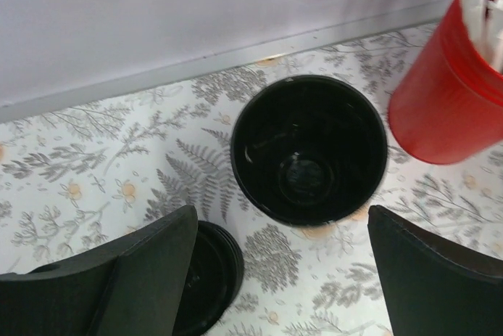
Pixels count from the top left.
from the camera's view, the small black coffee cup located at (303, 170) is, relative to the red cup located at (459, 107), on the left.
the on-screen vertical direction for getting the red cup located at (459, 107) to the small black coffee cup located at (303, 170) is down
